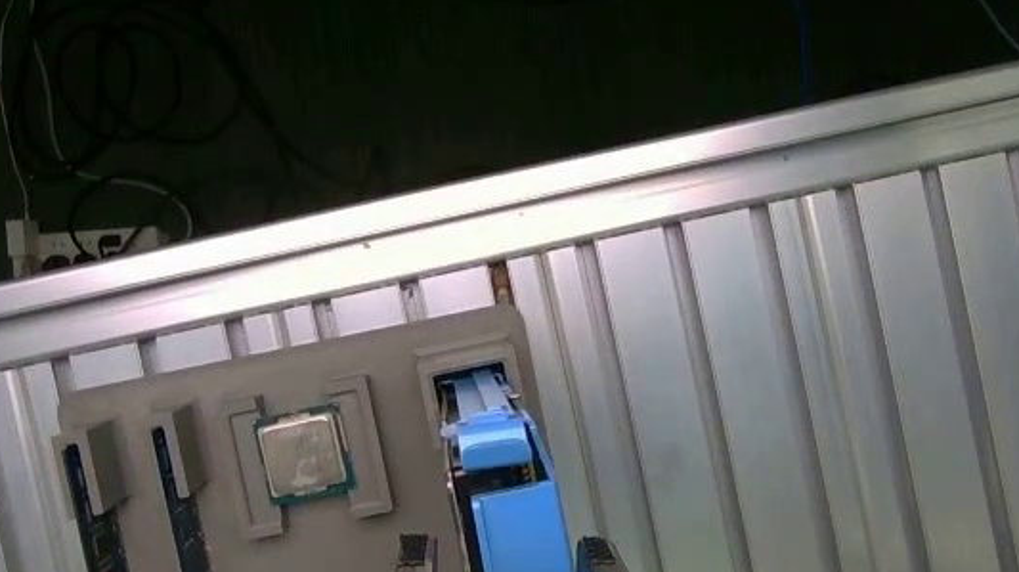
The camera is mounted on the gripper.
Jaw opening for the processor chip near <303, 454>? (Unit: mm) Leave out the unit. 35
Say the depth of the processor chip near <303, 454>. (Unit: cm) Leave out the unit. 31.6
